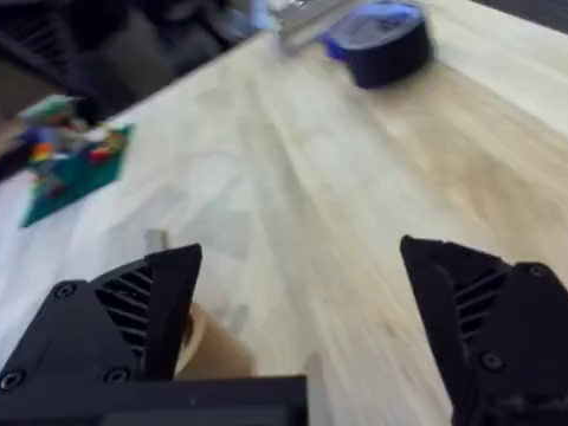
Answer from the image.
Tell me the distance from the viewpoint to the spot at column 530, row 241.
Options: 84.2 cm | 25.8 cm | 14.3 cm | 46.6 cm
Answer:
25.8 cm
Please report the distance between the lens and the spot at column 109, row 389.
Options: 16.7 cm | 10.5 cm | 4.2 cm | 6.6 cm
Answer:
10.5 cm
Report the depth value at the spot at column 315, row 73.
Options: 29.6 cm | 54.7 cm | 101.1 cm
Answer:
54.7 cm
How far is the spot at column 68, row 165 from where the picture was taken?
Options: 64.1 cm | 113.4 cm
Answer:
64.1 cm
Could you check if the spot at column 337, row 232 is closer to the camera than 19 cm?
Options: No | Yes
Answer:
No
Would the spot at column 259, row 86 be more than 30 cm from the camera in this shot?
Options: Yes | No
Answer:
Yes
